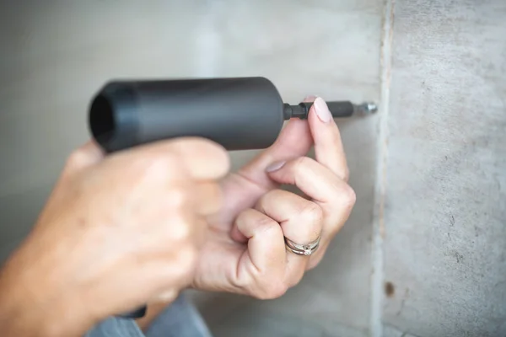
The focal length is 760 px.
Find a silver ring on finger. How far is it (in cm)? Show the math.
Position in the image: (302, 247)
Edges: (285, 245), (317, 247)
Size in pixels = √((317 − 285)² + (247 − 245)²) = 32 px
True size ≈ 2.1 cm
Depth = focal length × true size / size in pixels = 760 × 2.1 / 32 = 49.9 cm
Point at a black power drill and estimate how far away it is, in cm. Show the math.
Position in the image: (197, 115)
Edges: (88, 120), (374, 104)
Size in pixels = √((374 − 88)² + (120 − 104)²) = 286 px
True size ≈ 16.2 cm
Depth = focal length × true size / size in pixels = 760 × 16.2 / 286 = 43.0 cm
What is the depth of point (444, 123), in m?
0.498
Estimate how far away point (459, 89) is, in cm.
48.5
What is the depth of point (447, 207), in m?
0.508
